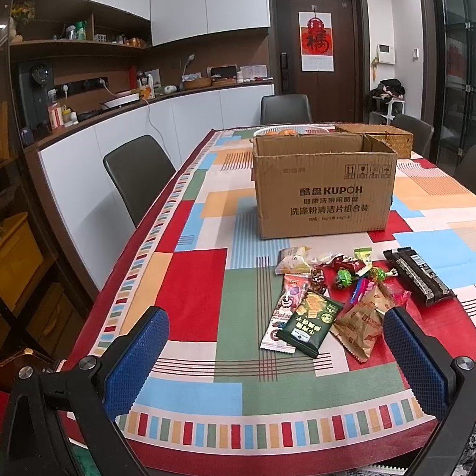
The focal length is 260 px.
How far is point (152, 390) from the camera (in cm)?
23.0
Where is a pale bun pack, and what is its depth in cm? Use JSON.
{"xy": [291, 259], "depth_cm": 37.2}
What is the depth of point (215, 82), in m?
1.967
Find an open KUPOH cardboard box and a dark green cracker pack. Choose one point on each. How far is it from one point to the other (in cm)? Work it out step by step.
Open KUPOH cardboard box: pixel (323, 190), depth ≈ 40.3 cm
Dark green cracker pack: pixel (310, 323), depth ≈ 28.9 cm
Offset in the image plane ≈ 17.7 cm
Depth offset = 40.3 − 28.9 = 11.4 cm
Straight-line distance = √(offset in the image plane² + depth offset²) = √(17.7² + 11.4²) = 21.1 cm
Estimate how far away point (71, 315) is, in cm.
90.9
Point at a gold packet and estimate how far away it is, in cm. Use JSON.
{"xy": [359, 323], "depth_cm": 26.8}
